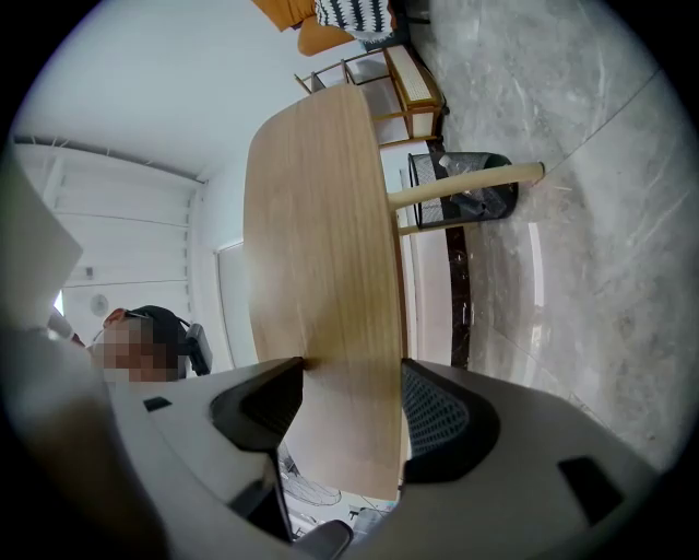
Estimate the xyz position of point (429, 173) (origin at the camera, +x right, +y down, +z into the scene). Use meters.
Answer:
(0.202, -0.275, 0.362)

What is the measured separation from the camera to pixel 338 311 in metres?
0.091

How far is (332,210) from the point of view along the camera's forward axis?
0.088 m

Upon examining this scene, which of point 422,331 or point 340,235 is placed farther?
point 422,331

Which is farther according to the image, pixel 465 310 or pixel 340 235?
pixel 465 310

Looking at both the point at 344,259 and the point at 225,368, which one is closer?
the point at 344,259

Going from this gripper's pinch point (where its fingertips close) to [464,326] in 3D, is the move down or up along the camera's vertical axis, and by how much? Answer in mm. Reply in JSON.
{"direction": "down", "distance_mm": 198}

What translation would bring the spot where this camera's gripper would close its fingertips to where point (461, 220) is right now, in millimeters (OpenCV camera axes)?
(339, -231, 324)

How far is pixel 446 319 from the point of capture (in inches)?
31.31

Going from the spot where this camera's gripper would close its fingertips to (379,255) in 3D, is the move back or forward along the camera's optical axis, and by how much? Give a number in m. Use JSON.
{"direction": "back", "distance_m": 0.024}

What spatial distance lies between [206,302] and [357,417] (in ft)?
8.201

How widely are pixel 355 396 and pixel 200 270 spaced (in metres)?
2.532

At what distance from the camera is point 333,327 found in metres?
0.092

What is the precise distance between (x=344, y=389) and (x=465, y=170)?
563 mm

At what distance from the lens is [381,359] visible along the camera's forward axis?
0.085 meters

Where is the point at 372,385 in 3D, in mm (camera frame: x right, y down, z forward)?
(12, 62, 87)

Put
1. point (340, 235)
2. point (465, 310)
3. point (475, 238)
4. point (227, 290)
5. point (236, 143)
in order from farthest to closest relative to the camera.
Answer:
point (227, 290) → point (236, 143) → point (465, 310) → point (475, 238) → point (340, 235)

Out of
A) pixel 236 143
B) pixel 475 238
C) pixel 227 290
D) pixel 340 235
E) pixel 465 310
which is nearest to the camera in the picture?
pixel 340 235

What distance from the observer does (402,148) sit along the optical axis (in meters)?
0.828

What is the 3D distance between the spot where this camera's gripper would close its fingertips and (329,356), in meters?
0.015

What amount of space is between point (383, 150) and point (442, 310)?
1.007 meters

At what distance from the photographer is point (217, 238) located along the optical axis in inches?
59.73

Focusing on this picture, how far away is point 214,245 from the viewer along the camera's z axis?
1619mm

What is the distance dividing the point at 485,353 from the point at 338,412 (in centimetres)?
76.4

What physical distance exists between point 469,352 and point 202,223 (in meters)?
3.000

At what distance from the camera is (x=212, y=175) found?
5.313 feet

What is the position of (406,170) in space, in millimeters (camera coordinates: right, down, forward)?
(319, -634, 831)
